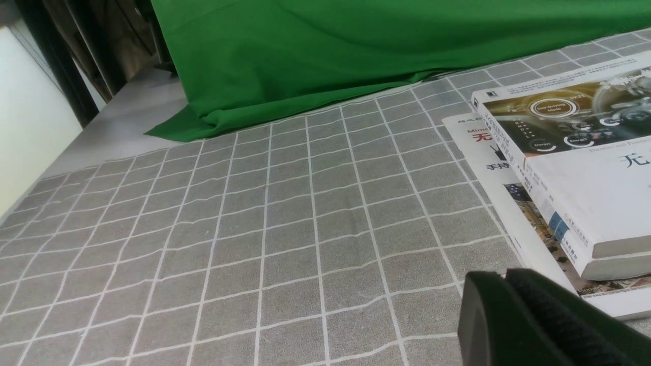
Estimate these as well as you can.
the surface at column 476, row 81 depth beyond the surface at column 326, row 222: 154 mm
the counter at column 117, row 122 depth beyond the surface at column 570, row 54: 194 mm
the surface at column 9, row 77 depth beyond the surface at column 631, row 184: 619 mm
the surface at column 342, row 306 z-depth: 312 mm
depth to the surface at column 48, row 309: 387 mm
